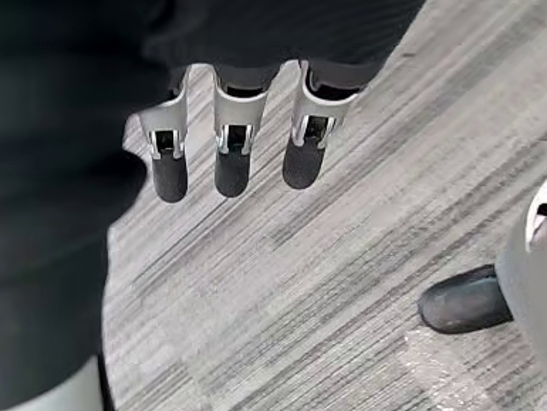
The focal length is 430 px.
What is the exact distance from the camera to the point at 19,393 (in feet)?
0.175

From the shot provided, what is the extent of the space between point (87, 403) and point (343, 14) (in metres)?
0.079

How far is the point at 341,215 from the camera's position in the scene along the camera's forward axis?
59.4cm

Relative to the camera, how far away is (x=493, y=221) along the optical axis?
22.11 inches

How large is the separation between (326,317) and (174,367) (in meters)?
0.237

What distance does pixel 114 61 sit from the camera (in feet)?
0.166

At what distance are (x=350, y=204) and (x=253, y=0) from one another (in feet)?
1.752

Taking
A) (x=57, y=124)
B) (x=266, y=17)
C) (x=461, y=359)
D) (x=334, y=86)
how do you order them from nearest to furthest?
(x=57, y=124)
(x=266, y=17)
(x=334, y=86)
(x=461, y=359)

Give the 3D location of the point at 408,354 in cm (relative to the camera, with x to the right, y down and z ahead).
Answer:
(16.3, 18.4, 55.8)

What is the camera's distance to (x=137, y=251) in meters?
0.652

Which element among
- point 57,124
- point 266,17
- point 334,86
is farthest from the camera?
point 334,86

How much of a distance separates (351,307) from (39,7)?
57.1 centimetres

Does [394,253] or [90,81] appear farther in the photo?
[394,253]

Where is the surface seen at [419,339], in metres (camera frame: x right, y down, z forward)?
(0.175, 0.164, 0.557)

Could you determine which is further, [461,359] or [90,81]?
[461,359]

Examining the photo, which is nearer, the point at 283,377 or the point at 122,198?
the point at 122,198

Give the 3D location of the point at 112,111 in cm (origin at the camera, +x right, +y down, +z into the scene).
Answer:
(-2.1, -1.2, 5.3)

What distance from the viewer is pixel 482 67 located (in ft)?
1.938

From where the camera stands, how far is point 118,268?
65.6 centimetres

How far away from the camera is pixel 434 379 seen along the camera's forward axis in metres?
0.550

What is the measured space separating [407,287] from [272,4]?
21.19 inches

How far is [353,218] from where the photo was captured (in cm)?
59.1

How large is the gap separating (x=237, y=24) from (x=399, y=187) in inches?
21.15
